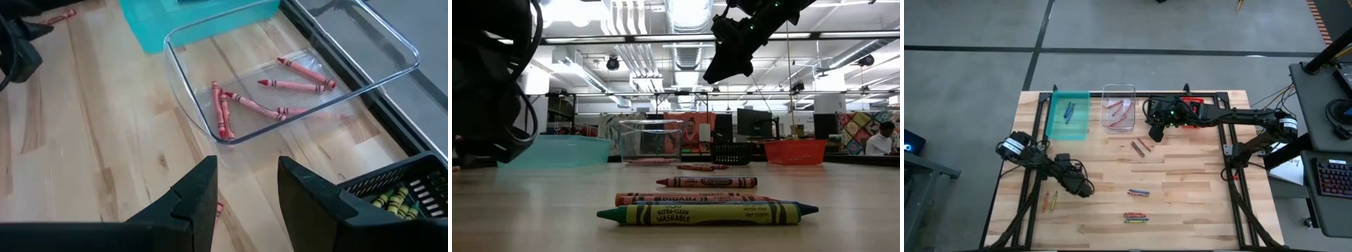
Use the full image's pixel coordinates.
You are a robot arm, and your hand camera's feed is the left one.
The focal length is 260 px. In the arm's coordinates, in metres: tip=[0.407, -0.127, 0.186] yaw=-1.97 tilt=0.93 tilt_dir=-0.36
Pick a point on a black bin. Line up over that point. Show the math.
Black bin: at (403, 196)
Spot straight below the gripper: (245, 241)
Error right in the image: about 0.174 m
Error up in the image: about 0.043 m
Image right, in the arm's axes = (cos(yaw), sin(yaw)) = (cos(-1.97), sin(-1.97)) = (-0.389, -0.921)
Image up, in the arm's axes = (-sin(yaw), cos(yaw)) = (0.921, -0.389)
Move = error right * image right + error up * image up = 0.174 * (-0.389, -0.921) + 0.043 * (0.921, -0.389) = (-0.028, -0.177) m
Target = tip + move = (0.407, -0.127) + (-0.028, -0.177) = (0.379, -0.304) m
Length of the move = sqrt((-0.028)^2 + (-0.177)^2) = 0.179 m
Lined up before moving (within 0.02 m)? 0.179 >= 0.02, so no
